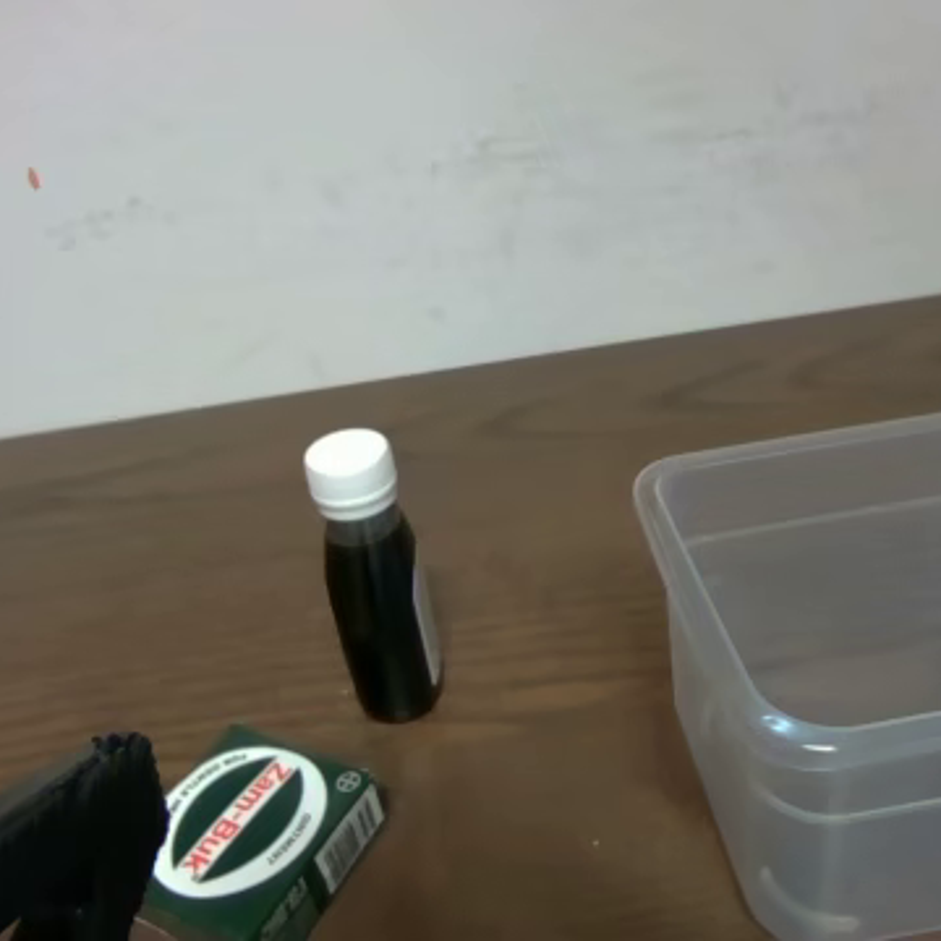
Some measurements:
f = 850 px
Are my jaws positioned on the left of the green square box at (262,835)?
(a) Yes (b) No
(b) No

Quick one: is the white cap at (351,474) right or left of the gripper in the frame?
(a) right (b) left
(b) left

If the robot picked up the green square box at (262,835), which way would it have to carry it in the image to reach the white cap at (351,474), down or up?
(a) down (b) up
(b) up

